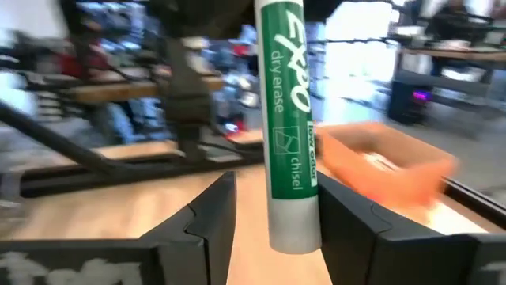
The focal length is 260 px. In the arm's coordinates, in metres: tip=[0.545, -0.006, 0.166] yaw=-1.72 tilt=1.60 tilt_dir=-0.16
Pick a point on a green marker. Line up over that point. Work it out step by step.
Green marker: pixel (288, 142)
Going straight down, the gripper lands at: (276, 184)
Error right in the image ≈ 0.004 m
Error up in the image ≈ -0.015 m, ignoring height (the point only appears above the landing spot because of the viewpoint)
Image right, in the arm's axes = (cos(yaw), sin(yaw)) = (cos(-1.72), sin(-1.72)) = (-0.149, -0.989)
Image up, in the arm's axes = (-sin(yaw), cos(yaw)) = (0.989, -0.149)
Move = error right * image right + error up * image up = 0.004 * (-0.149, -0.989) + (-0.015) * (0.989, -0.149) = (-0.015, -0.002) m
New position = tip + move = (0.545, -0.006) + (-0.015, -0.002) = (0.530, -0.008) m
Distance to move = sqrt((-0.015)^2 + (-0.002)^2) = 0.015 m
Already lined up (within 0.02 m)? 0.015 < 0.02, so yes
